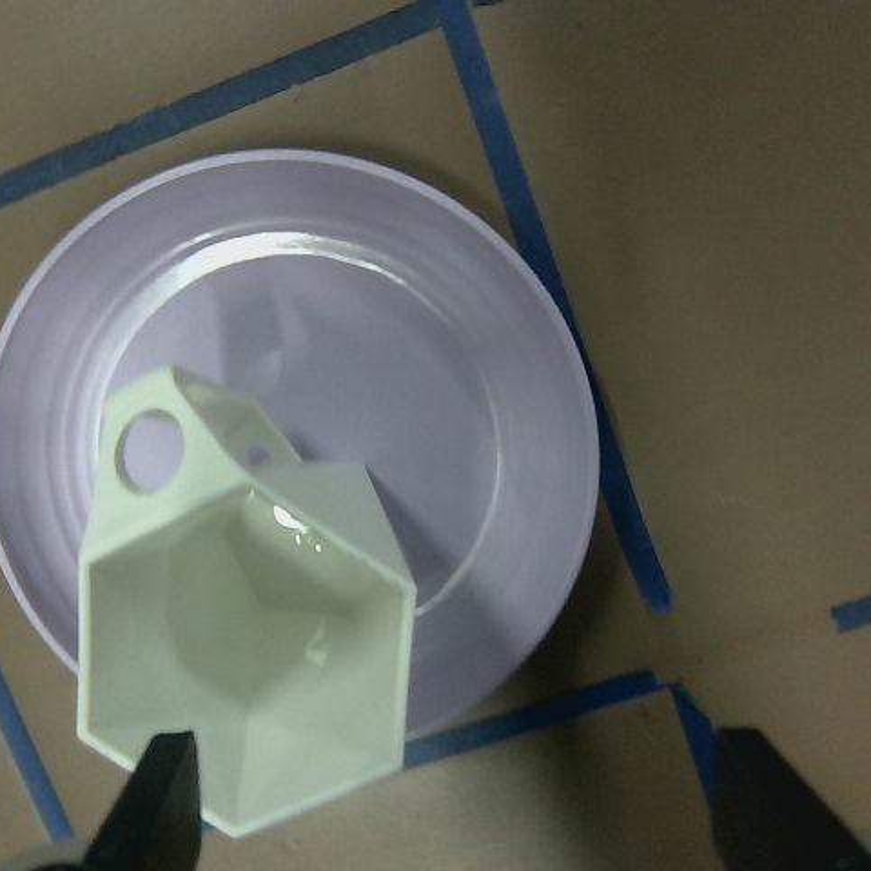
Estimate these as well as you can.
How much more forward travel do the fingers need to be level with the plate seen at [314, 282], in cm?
13
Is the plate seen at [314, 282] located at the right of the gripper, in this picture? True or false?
False.
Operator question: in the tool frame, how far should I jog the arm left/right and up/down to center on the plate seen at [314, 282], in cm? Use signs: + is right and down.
[-4, -10]
